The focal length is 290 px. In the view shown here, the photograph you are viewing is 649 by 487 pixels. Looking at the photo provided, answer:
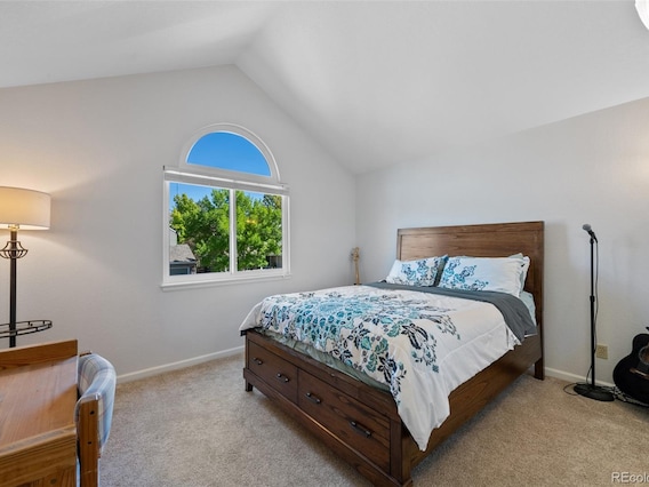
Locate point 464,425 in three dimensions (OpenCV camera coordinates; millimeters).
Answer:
(933, 1217, 1984)

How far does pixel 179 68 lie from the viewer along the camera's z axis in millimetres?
2966

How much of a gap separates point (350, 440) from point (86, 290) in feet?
7.99

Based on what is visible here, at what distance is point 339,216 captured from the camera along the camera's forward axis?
4.44m

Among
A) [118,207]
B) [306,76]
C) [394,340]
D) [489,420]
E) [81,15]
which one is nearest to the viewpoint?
[394,340]

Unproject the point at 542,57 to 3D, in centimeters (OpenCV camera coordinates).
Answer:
(165, -141, 226)

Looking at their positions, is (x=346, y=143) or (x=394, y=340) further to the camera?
(x=346, y=143)

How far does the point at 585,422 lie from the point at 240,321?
10.0 ft

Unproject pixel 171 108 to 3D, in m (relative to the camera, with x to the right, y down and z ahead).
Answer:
(-1.54, -1.37, 2.96)

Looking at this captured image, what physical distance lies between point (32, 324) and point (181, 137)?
2.03m

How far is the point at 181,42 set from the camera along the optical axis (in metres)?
2.52

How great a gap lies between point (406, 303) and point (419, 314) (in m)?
0.41

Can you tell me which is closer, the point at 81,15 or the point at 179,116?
the point at 81,15

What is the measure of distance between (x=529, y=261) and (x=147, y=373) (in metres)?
3.73

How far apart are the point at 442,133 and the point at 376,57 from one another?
1.16 meters

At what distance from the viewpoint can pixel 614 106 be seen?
8.04 ft

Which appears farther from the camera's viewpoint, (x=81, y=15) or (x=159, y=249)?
(x=159, y=249)

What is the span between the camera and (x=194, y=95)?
3.10 m

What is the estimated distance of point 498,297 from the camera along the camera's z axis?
2.35m

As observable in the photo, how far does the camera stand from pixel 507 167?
306 centimetres

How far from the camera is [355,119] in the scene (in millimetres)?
3544

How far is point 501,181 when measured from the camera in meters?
3.11

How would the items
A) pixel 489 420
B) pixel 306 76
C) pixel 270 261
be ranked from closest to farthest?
pixel 489 420 < pixel 306 76 < pixel 270 261
